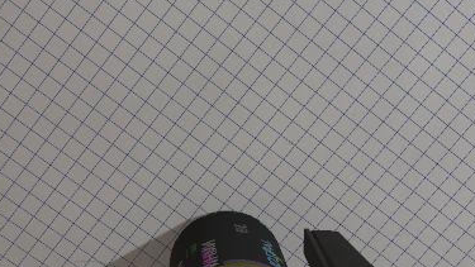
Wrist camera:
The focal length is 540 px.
(1) Tell me whether the spot at pixel (445,142) is left or right of the end effector. Use a full sentence.
Solution: Horizontally, the spot at pixel (445,142) is offset from the gripper to the right.
(2) Would a 16 cm advance of the TCP along its approach vector fall short of the spot at pixel (445,142)?
Solution: Nope.
